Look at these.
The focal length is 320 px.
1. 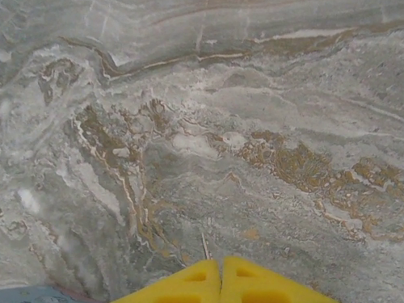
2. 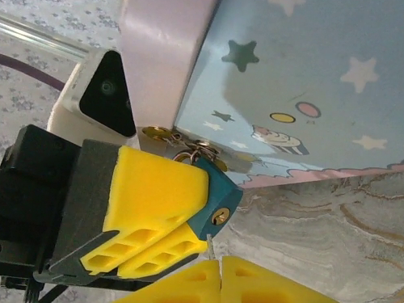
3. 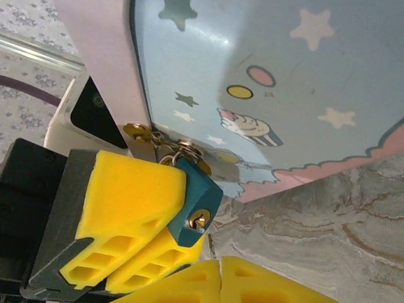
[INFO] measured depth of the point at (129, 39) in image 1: 29.1 centimeters.
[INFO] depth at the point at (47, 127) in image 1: 29.7 centimeters.
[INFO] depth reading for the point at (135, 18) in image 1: 29.6 centimeters.
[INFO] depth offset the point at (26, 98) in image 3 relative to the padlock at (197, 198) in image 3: 68.1 centimeters.
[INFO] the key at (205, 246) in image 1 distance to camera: 20.8 centimeters.
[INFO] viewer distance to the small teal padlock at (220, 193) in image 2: 11.7 centimeters.
